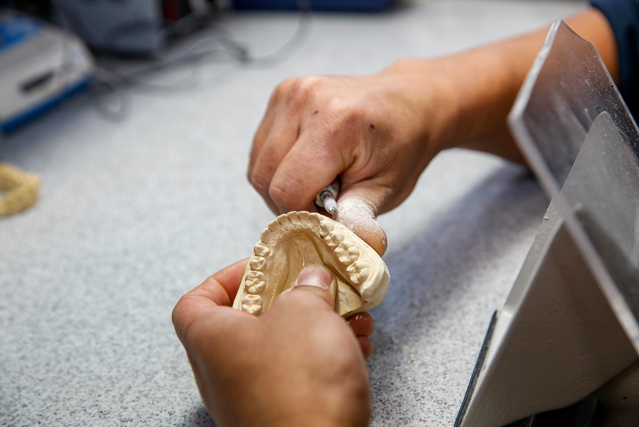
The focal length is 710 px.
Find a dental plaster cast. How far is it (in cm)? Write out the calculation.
Pixel: (312, 249)
Edge pixels: (248, 261), (388, 269)
Size in the image = √((388 - 248)² + (269 - 261)²) = 140 px
Real size ≈ 6.2 cm
Distance from the camera = focal length · real size / size in the image = 710 · 6.2 / 140 = 31.4 cm
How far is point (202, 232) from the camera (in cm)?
46.4
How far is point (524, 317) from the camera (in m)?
0.267
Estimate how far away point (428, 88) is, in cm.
39.4
